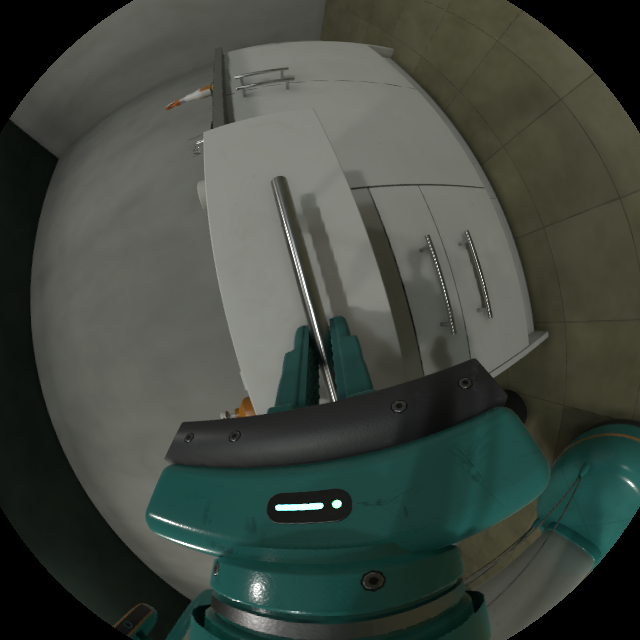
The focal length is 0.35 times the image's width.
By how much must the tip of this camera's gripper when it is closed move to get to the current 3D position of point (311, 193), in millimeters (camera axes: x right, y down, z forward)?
(-10, -121, 24)

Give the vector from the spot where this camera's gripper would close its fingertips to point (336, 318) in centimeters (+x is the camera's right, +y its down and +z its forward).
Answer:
(0.8, -1.0, -1.0)

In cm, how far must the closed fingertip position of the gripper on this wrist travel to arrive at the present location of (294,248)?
6.0

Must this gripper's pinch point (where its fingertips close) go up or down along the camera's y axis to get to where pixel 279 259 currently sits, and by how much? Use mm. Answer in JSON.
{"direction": "up", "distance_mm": 58}

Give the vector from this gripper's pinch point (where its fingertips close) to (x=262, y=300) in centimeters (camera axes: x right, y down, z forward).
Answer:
(-4.7, -2.4, 1.8)

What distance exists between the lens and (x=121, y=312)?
32.07 inches

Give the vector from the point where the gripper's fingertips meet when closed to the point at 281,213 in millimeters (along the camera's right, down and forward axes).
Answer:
(-27, -78, -22)

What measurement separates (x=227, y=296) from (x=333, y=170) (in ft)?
0.495

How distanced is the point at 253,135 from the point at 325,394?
26.6 cm

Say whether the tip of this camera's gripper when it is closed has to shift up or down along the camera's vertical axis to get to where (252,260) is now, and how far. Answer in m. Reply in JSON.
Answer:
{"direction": "up", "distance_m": 0.057}

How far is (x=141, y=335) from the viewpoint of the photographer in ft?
2.711

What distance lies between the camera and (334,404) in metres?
0.063

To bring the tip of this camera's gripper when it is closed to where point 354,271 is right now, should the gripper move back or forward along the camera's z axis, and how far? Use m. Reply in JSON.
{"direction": "forward", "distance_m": 0.025}

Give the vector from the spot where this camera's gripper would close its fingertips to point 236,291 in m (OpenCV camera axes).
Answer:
(-0.069, -0.032, 0.016)

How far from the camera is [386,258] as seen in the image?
411 mm

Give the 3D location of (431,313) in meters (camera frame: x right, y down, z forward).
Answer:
(0.228, -0.013, 0.417)

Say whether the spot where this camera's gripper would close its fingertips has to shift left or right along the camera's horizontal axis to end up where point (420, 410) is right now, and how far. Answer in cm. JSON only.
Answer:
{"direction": "right", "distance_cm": 2.4}

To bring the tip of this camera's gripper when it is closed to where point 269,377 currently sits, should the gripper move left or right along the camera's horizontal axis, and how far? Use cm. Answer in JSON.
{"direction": "left", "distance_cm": 4.2}

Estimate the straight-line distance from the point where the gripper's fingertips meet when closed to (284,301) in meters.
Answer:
0.043

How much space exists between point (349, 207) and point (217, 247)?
0.391 ft
